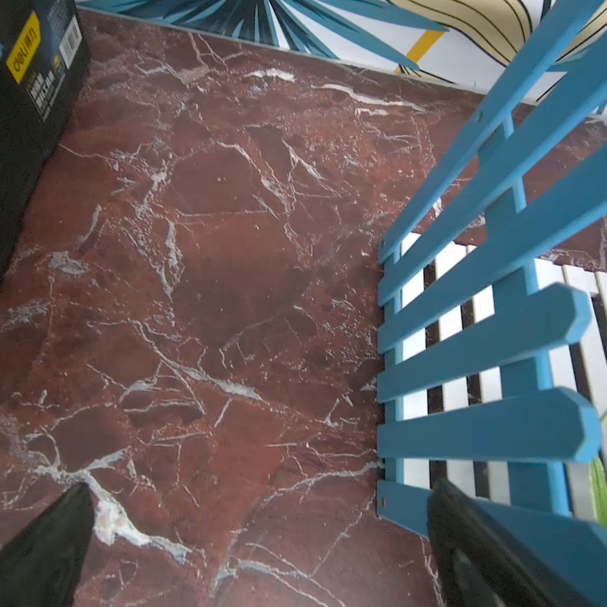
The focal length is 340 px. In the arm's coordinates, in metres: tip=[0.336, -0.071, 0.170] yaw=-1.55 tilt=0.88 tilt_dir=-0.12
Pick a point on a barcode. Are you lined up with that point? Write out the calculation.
Barcode: at (74, 36)
Where the gripper would land if it went straight down: (224, 471)
Offset right in the image ≈ -0.152 m
Offset up in the image ≈ 0.340 m
Image right, in the arm's axes = (cos(yaw), sin(yaw)) = (cos(-1.55), sin(-1.55)) = (0.021, -1.000)
Image up, in the arm's axes = (-sin(yaw), cos(yaw)) = (1.000, 0.021)
Move = offset right × image right + offset up × image up = -0.152 × (0.021, -1.000) + 0.340 × (1.000, 0.021) = (0.337, 0.159) m
Goal = tip + move = (0.336, -0.071) + (0.337, 0.159) = (0.673, 0.088) m
Distance to move = √(0.337² + 0.159²) = 0.373 m
Lined up (within 0.02 m)? 0.373 ≥ 0.02, so no
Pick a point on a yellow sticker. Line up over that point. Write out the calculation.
Yellow sticker: at (26, 45)
Where the gripper would land if it went straight down: (224, 471)
Offset right in the image ≈ -0.161 m
Offset up in the image ≈ 0.273 m
Image right, in the arm's axes = (cos(yaw), sin(yaw)) = (cos(-1.55), sin(-1.55)) = (0.021, -1.000)
Image up, in the arm's axes = (-sin(yaw), cos(yaw)) = (1.000, 0.021)
Move = offset right × image right + offset up × image up = -0.161 × (0.021, -1.000) + 0.273 × (1.000, 0.021) = (0.270, 0.167) m
Goal = tip + move = (0.336, -0.071) + (0.270, 0.167) = (0.606, 0.096) m
Distance to move = √(0.270² + 0.167²) = 0.317 m
Lined up to begin with (within 0.02 m)? 0.317 ≥ 0.02, so no
